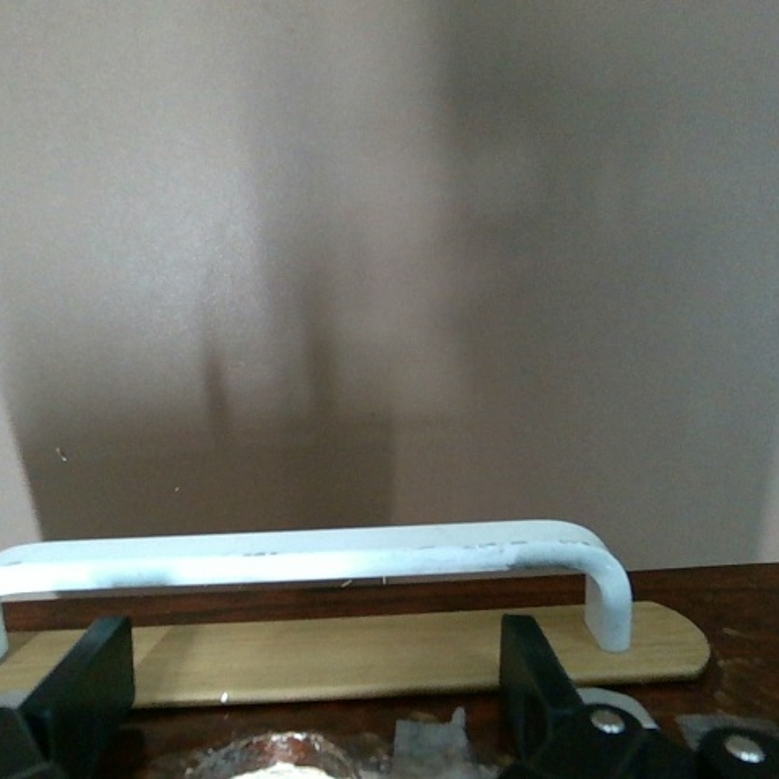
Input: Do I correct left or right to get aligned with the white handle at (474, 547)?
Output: Going by the photo, right.
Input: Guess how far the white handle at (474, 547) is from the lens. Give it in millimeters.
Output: Looks like 148 mm.
